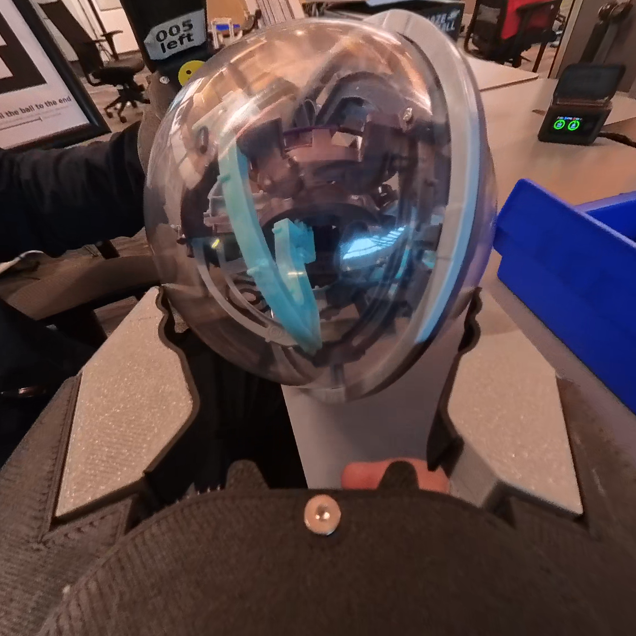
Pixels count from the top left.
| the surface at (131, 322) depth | 0.101 meters |
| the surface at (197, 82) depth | 0.108 meters |
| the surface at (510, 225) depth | 0.253 meters |
